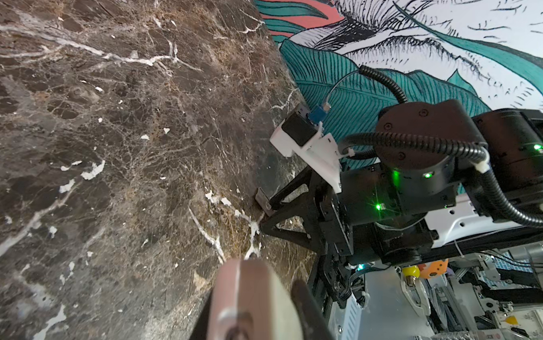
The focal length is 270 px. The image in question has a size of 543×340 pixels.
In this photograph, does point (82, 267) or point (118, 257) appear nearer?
point (82, 267)

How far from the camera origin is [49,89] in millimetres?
191

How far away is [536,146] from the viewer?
9.34 inches

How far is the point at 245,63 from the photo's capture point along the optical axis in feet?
1.56

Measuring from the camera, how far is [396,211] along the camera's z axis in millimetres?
282

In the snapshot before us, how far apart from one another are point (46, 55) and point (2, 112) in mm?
59

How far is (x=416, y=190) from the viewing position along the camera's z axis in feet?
0.74

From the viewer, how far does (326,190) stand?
11.46 inches

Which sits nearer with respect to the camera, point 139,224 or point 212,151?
point 139,224

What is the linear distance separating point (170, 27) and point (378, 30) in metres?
0.50

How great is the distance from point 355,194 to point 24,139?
28.2 centimetres

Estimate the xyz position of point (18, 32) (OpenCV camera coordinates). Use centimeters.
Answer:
(-19.0, -9.6, 18.4)

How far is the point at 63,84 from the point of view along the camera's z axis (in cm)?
20.0

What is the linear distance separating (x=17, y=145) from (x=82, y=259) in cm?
8.1

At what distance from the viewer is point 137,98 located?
0.26 meters

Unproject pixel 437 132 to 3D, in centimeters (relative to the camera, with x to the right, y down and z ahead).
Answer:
(12.4, -2.8, 20.7)

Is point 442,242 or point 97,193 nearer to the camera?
point 97,193

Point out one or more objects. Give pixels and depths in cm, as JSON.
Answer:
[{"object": "remote", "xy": [273, 316], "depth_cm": 6.4}]
